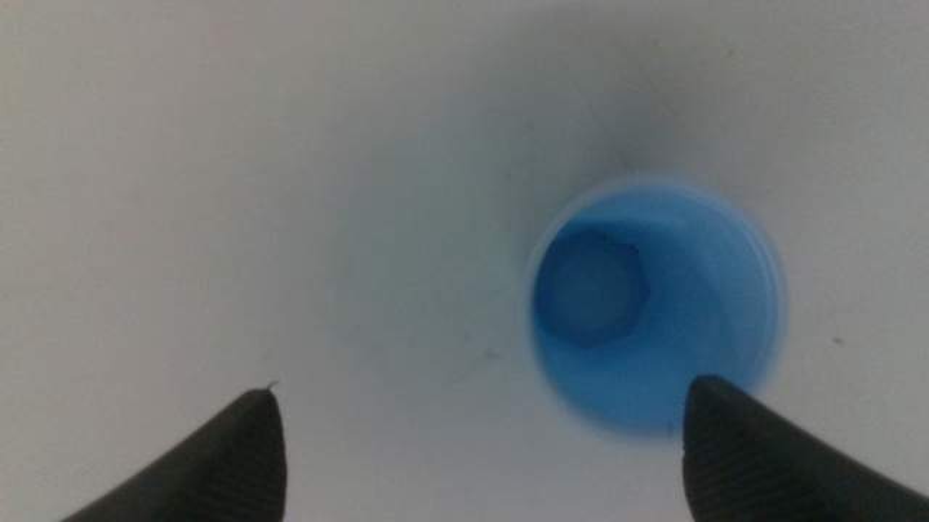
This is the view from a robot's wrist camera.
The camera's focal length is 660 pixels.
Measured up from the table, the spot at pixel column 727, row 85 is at 0.0 in.
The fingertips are 4.9 in off the table.
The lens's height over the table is 9.5 in.
